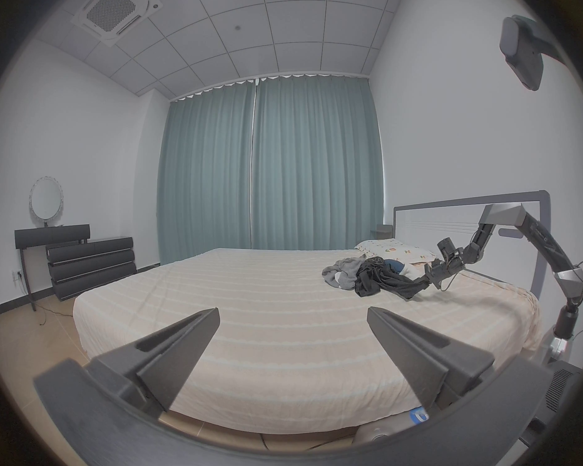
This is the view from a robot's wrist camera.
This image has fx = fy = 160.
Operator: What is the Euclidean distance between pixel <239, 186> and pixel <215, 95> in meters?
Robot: 1.65
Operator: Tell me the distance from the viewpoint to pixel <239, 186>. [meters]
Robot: 1.98
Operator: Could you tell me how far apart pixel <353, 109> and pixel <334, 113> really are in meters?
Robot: 0.28
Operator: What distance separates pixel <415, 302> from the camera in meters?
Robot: 0.50
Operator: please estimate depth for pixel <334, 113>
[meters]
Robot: 1.81
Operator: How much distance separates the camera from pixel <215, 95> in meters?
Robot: 1.89
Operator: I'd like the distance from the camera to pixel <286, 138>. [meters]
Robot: 1.88
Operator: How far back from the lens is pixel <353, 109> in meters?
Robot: 1.79
